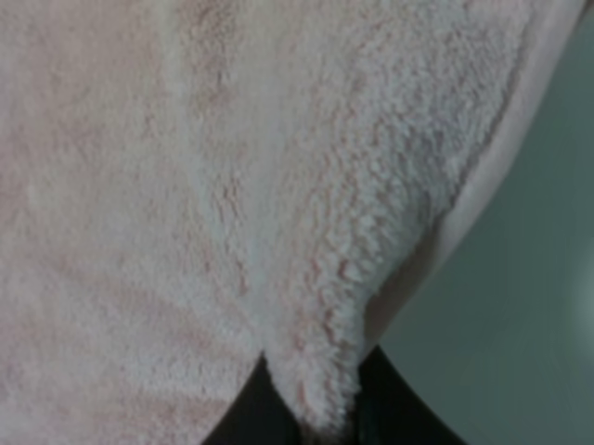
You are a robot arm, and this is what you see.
Question: If I'm looking through this camera, how far away is pixel (x=428, y=327)? No need to be exact.
Answer: 0.17 meters.

Question: If I'm looking through this camera, how far away is pixel (x=577, y=164)? No need to be exact.
Answer: 0.16 meters.

Question: If I'm looking through this camera, how far away is pixel (x=557, y=400)? No need to be exact.
Answer: 0.17 meters.

Question: If I'm looking through this camera, how far away is pixel (x=564, y=159)? No need to be exact.
Answer: 0.16 meters.

Question: If I'm looking through this camera, how far away is pixel (x=446, y=295)? No need to be exact.
Answer: 0.17 meters.

